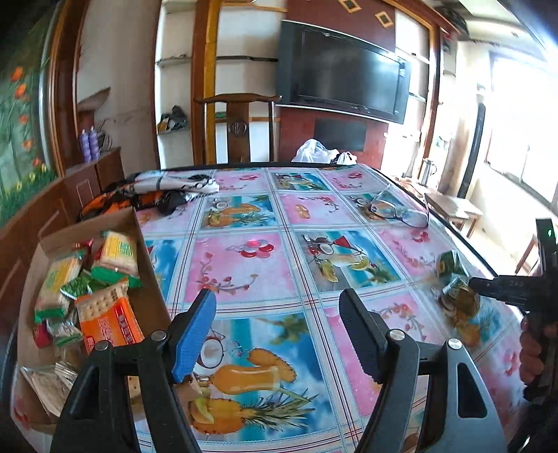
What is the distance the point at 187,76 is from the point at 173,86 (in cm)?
11.4

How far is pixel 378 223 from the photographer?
1.228ft

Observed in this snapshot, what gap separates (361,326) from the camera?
78 mm

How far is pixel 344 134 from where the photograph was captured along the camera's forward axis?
1624 mm

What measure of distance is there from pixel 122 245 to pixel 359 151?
1951 mm

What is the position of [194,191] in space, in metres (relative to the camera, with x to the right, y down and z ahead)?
(-0.171, -0.088, 0.408)

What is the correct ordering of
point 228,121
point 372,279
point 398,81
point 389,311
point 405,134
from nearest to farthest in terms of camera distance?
point 389,311 < point 372,279 < point 228,121 < point 398,81 < point 405,134

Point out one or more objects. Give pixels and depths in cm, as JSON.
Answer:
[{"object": "open cardboard box", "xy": [149, 265], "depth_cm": 20.3}, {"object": "counter", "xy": [244, 268], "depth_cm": 26.2}, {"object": "orange cracker packet", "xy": [107, 320], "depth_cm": 12.6}]

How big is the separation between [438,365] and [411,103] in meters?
2.40

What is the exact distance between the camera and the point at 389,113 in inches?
58.17

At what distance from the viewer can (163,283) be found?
0.23 m

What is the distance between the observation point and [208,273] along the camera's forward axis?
25.2cm

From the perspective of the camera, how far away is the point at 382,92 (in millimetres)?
1345

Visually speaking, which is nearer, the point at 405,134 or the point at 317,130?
the point at 317,130

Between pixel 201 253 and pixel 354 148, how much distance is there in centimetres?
182.9

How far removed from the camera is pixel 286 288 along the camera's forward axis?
9.48 inches

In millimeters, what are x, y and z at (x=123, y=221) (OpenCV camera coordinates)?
(-253, -22, 286)

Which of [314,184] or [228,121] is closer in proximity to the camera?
[314,184]
